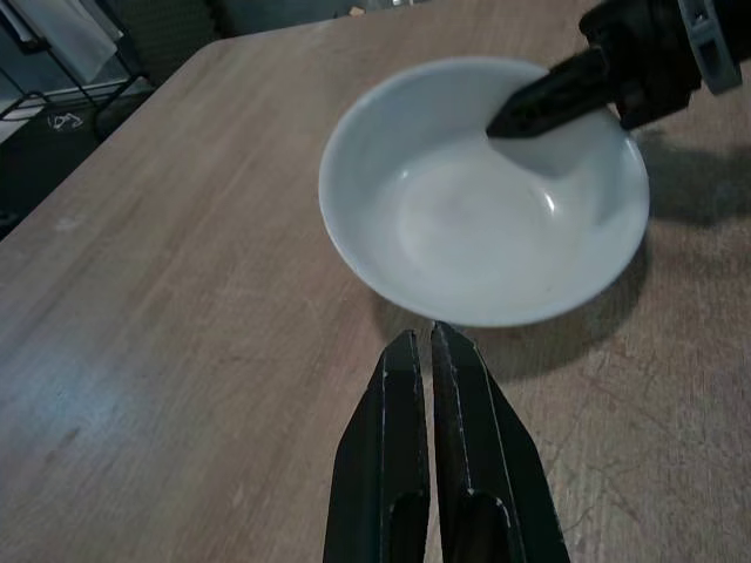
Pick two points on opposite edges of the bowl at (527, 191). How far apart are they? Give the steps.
Physical span ≈ 14.2 cm
Endpoints: (319, 191), (648, 191)
Span in pixels = 648 - 319 = 329 px
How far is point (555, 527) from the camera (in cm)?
6.2
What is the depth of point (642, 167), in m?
0.205
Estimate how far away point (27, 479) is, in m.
0.238
